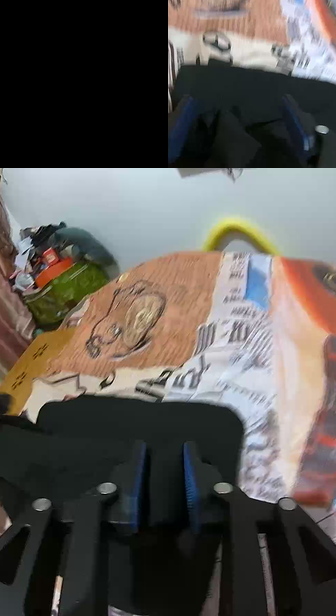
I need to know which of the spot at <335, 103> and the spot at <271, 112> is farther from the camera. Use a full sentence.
Of the pair the spot at <335, 103> and the spot at <271, 112>, the one farther out is the spot at <335, 103>.
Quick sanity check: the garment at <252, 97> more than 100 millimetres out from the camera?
Yes.
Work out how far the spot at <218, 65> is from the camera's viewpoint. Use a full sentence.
Measured from the camera, the spot at <218, 65> is 245 millimetres away.
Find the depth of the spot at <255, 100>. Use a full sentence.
The spot at <255, 100> appears at a camera distance of 230 millimetres.
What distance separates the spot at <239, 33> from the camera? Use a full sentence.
The estimated depth of the spot at <239, 33> from the camera is 307 millimetres.
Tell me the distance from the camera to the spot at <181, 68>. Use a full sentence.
Along the camera's viewing axis, the spot at <181, 68> is 226 millimetres out.
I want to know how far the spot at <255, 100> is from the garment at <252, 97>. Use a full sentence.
The garment at <252, 97> lies at a distance from the spot at <255, 100> of about 5 millimetres.
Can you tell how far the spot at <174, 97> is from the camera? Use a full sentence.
In this image, the depth of the spot at <174, 97> is roughly 211 millimetres.
